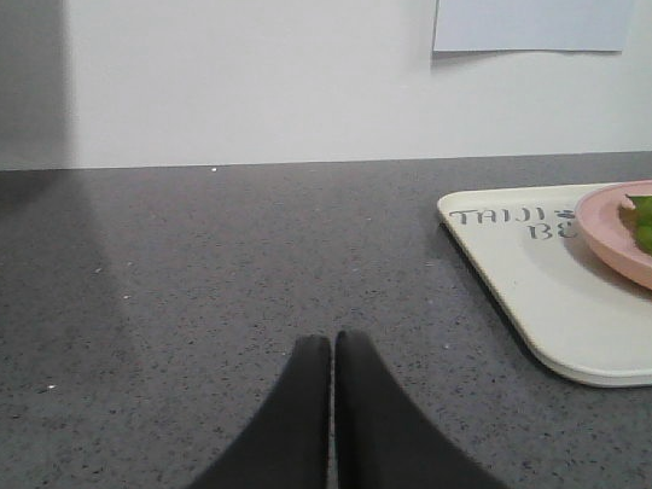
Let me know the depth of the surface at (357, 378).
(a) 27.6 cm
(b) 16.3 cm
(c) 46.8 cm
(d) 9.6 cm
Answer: (d)
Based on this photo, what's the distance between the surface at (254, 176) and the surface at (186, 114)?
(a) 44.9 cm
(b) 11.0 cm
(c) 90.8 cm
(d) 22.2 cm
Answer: (b)
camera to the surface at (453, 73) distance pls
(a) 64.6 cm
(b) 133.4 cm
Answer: (a)
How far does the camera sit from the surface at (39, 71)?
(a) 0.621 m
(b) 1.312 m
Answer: (a)
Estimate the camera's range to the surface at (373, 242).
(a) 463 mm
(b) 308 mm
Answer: (a)
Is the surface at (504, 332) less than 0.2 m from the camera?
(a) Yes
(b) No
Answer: (b)
